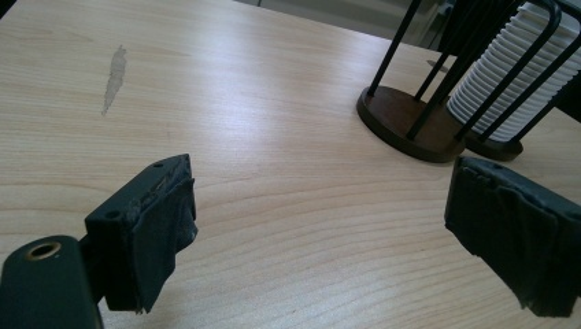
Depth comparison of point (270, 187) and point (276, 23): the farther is point (276, 23).
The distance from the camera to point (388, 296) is 0.14 meters.
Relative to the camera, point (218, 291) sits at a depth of 0.12 meters.
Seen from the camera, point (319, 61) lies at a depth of 0.35 meters.
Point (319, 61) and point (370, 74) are 0.07 meters apart.
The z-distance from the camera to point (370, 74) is 0.37 meters.
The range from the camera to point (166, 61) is 0.24 meters.
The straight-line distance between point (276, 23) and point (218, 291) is 0.37 meters.
